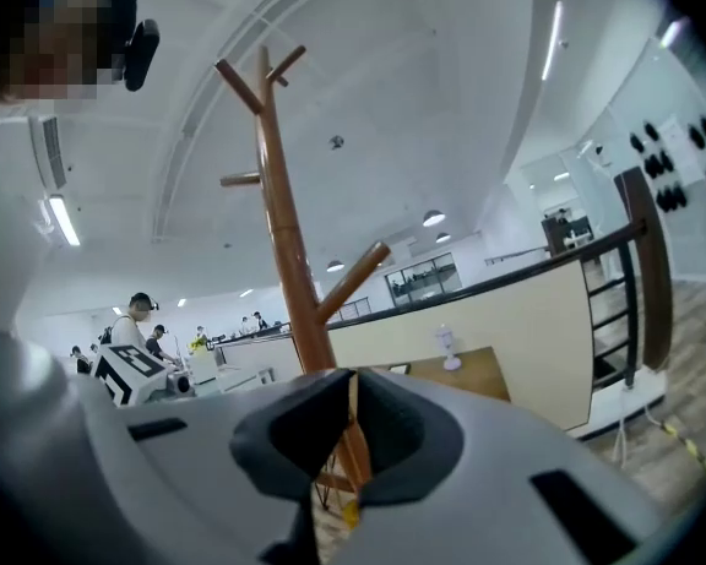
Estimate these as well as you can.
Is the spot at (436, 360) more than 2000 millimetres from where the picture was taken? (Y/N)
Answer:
N
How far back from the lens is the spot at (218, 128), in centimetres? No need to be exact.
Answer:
Close to 159 centimetres.
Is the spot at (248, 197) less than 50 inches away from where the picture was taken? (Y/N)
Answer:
N
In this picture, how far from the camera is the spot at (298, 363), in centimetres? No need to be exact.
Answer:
It's about 145 centimetres away.
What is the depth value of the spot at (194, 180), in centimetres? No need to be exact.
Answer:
212 centimetres or so.
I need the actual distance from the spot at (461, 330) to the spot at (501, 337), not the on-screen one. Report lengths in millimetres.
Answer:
I get 194 millimetres.
